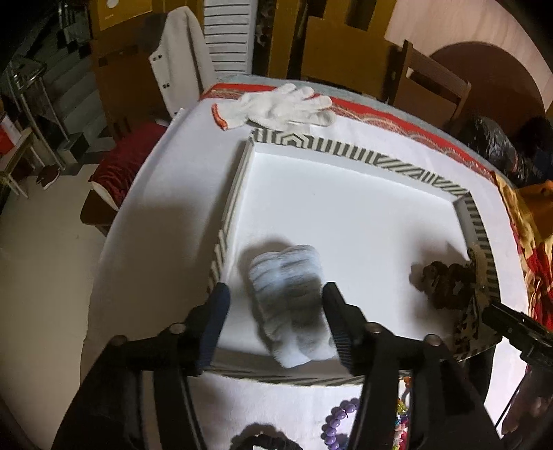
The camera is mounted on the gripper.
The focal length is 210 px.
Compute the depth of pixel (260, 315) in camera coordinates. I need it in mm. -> 161
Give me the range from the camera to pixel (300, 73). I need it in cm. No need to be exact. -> 69
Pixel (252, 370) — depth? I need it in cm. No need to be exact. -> 13
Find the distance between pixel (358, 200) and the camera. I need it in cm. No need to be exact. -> 22
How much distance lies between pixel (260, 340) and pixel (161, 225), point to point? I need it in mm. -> 140
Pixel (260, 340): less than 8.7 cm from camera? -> no
